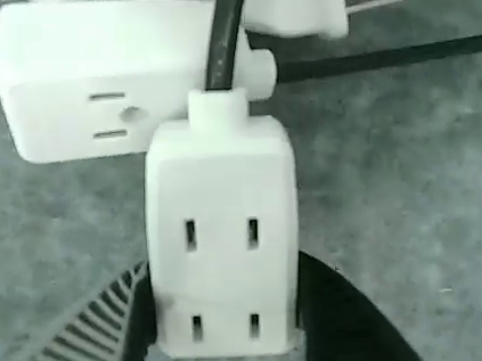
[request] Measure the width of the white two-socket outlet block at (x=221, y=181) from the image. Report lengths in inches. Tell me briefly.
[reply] Probably around 1.2 inches.
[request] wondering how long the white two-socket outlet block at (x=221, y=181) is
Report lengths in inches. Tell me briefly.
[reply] close to 2.3 inches
